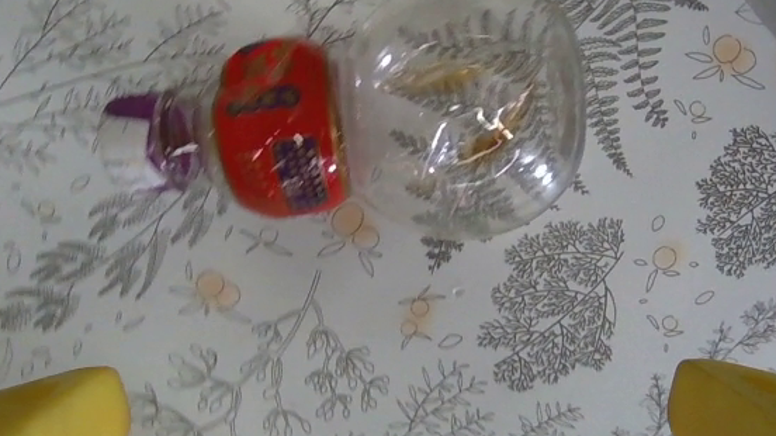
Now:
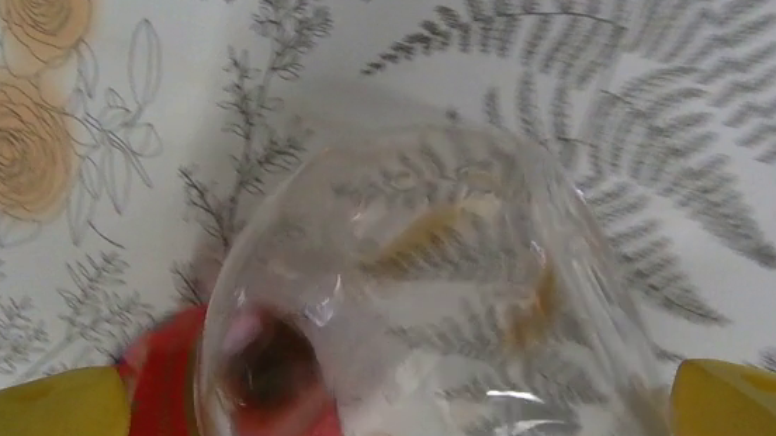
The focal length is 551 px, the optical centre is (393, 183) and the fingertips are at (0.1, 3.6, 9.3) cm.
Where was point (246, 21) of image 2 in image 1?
out of view
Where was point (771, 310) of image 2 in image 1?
[612, 193]
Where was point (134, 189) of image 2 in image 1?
out of view
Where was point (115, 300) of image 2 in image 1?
[203, 44]
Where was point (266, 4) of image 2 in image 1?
out of view
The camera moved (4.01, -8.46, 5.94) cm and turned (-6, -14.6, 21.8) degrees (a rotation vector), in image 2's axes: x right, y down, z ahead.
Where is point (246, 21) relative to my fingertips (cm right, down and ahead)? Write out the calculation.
In image 1: out of view, so can't triangulate
Depth by eye ≈ 12.8 cm
Right of the camera = (x - centre x) × depth / focal length = (246 - 393) × 12.8 / 551 = -3.4 cm
Down from the camera = (y - centre y) × depth / focal length = (21 - 183) × 12.8 / 551 = -3.8 cm
From the fingertips = (right, down, depth) - fingertips = (-3.4, -3.8, 12.8) - (0.1, 3.6, 9.3) = (-3.5, -7.4, 3.5) cm
Between the fingers? no
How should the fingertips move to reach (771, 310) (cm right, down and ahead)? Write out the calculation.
In image 1: (612, 193)
Lens distortion: small
Without the rotation = (612, 193) rotated by (6, 14.6, -21.8) degrees = (771, 8)
Parallax in y = 8 - 310 = -302 px
Pixels from centre = 8 - 183 = -175 px
Depth = (focal length × move down - pixels from centre × move ahead) / parallax = (551 × (-8.46) - (-175) × 5.94) / (-302) = (-4661.46 - (-1039.5)) / (-302) = -3621.96 / (-302) = 12.0 cm
Right of the camera = (x - centre x) × depth / focal length = (771 - 393) × 12.0 / 551 = 8.2 cm
Down from the camera = (y - centre y) × depth / focal length = (310 - 183) × 12.0 / 551 = 2.8 cm
From the fingertips = (right, down, depth) - fingertips = (8.2, 2.8, 12.0) - (0.1, 3.6, 9.3) = (8.1, -0.8, 2.7) cm
Between the fingers? no
